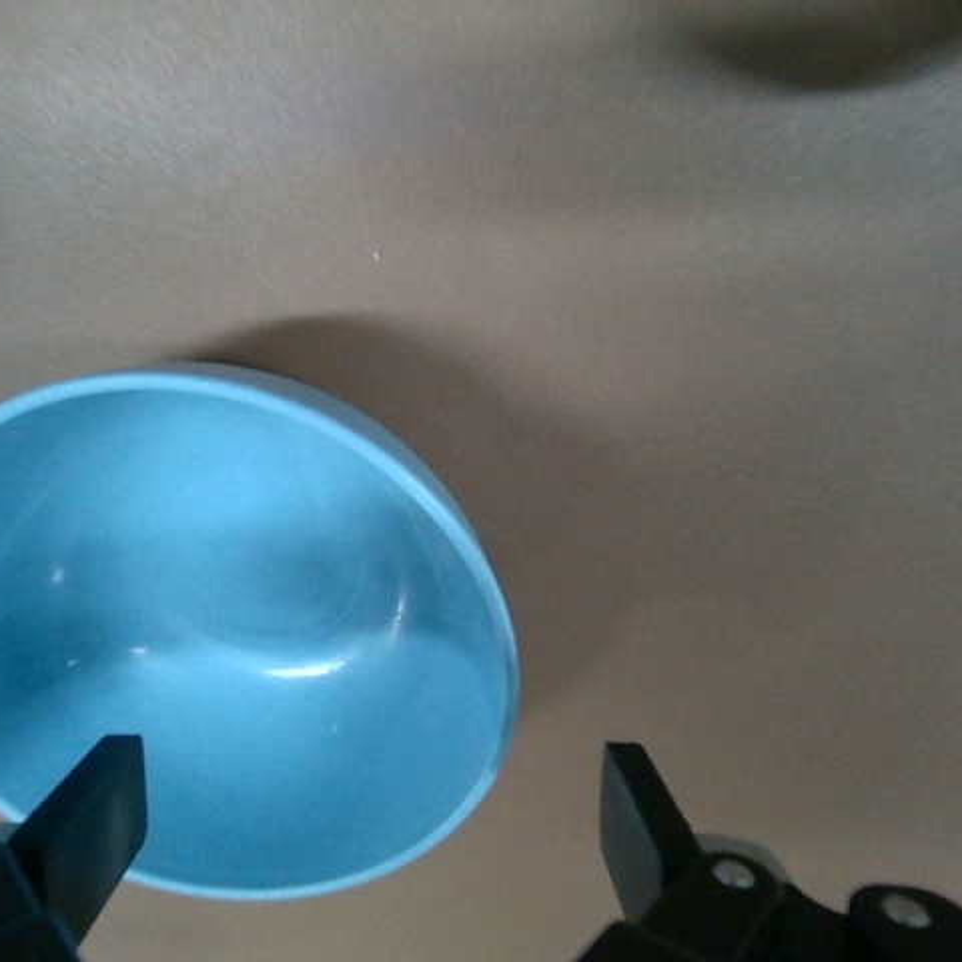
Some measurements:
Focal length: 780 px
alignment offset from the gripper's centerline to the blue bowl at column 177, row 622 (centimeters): 5.6 left, then 2.2 up
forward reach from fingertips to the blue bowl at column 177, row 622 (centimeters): 4.8
